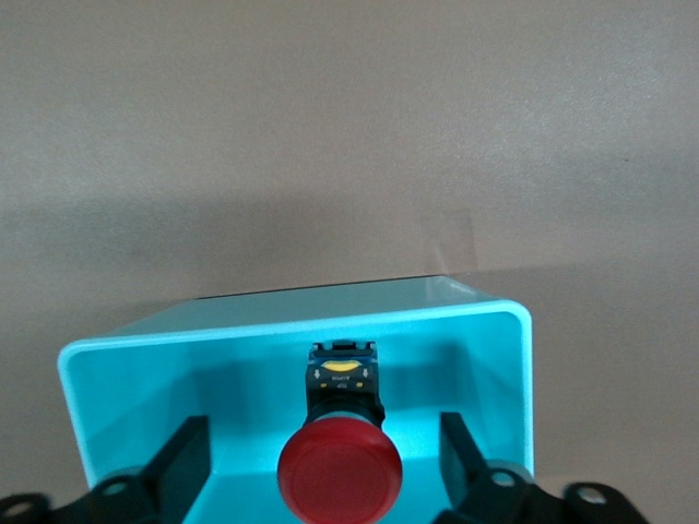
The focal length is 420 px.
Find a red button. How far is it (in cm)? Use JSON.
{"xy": [341, 469], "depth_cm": 12.3}
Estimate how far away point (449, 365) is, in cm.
20.2
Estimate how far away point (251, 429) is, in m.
0.208
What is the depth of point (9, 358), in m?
0.201
